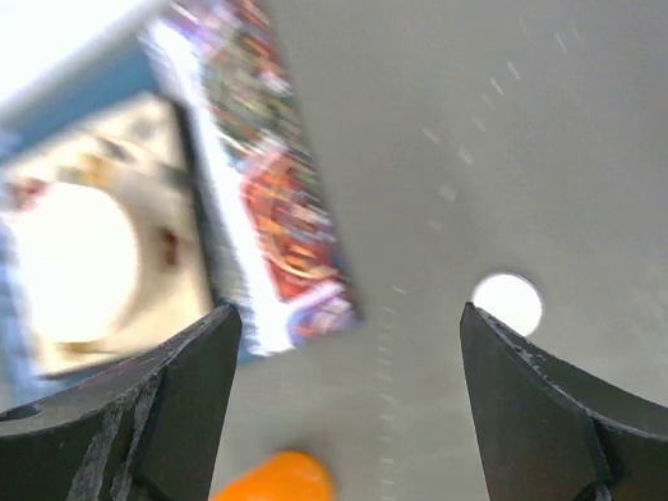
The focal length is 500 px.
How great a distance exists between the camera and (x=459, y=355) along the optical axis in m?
0.331

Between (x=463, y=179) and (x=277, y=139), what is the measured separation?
142 millimetres

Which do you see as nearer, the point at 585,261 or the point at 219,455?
the point at 585,261

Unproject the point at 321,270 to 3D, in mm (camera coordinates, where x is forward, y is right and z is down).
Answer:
(361, -9, 14)

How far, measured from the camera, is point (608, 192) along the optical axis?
0.294 metres

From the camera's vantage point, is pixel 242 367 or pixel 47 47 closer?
pixel 242 367

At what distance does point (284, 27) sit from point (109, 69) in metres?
0.180

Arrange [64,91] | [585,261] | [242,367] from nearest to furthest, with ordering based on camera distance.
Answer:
[585,261]
[242,367]
[64,91]

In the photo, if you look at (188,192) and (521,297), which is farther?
(188,192)

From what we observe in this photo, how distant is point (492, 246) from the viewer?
322 mm

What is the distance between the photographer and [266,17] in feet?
1.295

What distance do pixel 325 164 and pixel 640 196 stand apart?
21.0cm

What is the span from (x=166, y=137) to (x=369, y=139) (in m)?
0.172

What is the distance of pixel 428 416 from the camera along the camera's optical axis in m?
0.339

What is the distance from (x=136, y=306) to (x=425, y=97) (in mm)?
266

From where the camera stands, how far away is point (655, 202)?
0.283 meters

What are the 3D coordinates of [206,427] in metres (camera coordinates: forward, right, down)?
(0.118, -0.030, 0.041)

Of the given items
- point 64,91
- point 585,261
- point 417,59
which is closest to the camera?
point 585,261

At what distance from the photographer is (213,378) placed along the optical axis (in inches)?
4.91

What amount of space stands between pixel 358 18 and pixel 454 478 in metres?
0.330

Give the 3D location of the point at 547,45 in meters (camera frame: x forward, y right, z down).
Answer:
(0.309, 0.136, -0.131)

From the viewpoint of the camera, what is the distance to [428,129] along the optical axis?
34.0 cm

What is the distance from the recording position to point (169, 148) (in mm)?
413
